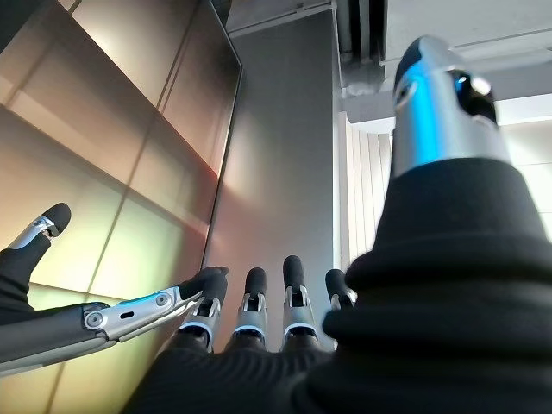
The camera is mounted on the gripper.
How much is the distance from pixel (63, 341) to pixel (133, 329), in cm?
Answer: I get 2.9 centimeters.
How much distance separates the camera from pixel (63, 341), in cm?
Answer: Pixel (63, 341) sits about 12.5 centimeters away.
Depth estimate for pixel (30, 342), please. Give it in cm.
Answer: I'd estimate 12.0 centimeters.
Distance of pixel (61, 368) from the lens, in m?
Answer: That's 0.855 meters.
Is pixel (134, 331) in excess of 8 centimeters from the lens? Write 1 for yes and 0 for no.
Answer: 1
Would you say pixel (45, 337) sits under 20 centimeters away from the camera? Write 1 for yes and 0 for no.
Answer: 1
